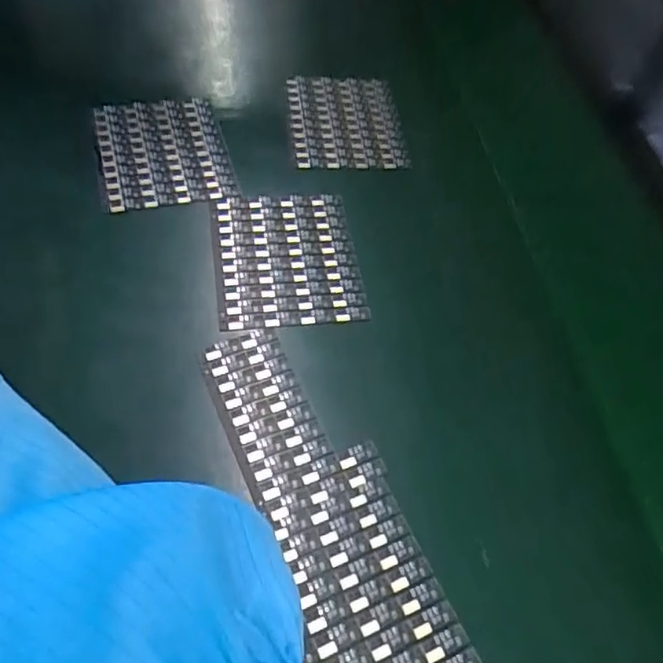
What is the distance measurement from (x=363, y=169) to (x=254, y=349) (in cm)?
16.9

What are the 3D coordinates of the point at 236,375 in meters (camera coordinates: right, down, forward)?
(-0.049, 0.023, 0.324)

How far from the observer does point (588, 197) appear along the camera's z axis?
0.460 meters

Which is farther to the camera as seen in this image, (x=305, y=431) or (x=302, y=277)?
(x=302, y=277)

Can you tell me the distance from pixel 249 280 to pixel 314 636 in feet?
0.625

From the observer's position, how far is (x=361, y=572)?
10.83 inches

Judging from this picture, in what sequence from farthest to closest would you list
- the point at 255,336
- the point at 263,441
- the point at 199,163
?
the point at 199,163 > the point at 255,336 > the point at 263,441

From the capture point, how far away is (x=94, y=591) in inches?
6.89

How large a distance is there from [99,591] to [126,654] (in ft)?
0.063

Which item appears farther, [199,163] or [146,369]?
[199,163]

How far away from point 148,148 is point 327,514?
27.1 centimetres

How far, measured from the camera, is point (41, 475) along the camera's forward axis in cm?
20.9

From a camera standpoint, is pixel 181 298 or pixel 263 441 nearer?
pixel 263 441

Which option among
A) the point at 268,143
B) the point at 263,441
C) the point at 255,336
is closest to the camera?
the point at 263,441

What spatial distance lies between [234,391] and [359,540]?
0.315 ft

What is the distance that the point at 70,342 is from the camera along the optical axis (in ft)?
1.062

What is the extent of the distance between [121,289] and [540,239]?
0.947ft

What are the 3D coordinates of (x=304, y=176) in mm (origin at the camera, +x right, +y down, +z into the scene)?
(-18, -104, 416)

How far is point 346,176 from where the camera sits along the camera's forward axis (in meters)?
0.426

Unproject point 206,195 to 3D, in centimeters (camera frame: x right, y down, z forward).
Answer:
(-8.0, -8.6, 39.7)

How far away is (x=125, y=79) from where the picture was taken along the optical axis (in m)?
0.572

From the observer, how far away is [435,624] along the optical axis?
26.6 centimetres

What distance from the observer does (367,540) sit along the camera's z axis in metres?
0.283
